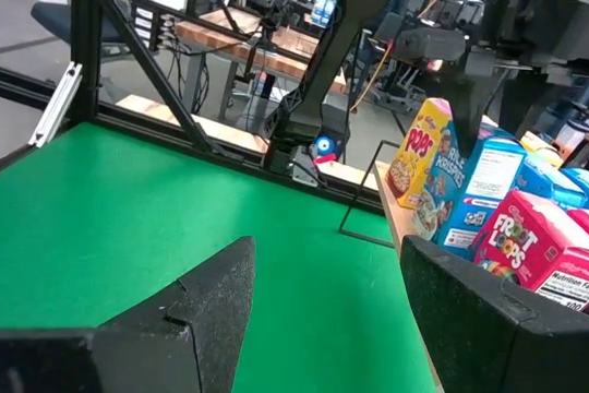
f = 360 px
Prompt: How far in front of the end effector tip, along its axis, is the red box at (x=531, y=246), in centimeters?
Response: About 10.4 centimeters

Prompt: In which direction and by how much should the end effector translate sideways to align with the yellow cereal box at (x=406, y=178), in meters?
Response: Right 0.121 meters

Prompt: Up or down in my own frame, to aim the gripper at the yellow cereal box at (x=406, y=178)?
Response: Down

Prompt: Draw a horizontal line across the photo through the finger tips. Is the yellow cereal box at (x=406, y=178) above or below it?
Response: Above

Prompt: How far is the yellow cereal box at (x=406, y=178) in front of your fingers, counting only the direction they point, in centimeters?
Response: About 33.3 centimeters

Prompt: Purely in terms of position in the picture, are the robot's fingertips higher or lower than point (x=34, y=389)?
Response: Higher

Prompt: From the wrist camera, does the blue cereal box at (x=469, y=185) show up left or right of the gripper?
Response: Right

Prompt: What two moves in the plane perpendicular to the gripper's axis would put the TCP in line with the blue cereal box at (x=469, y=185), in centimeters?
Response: Right 13.3 centimeters, then down 4.4 centimeters

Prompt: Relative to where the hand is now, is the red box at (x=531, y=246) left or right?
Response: Right

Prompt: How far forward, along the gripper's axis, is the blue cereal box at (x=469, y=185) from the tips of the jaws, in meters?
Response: About 0.193 meters

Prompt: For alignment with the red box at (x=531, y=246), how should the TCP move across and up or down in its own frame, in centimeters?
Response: Right 13.7 centimeters, then down 5.5 centimeters

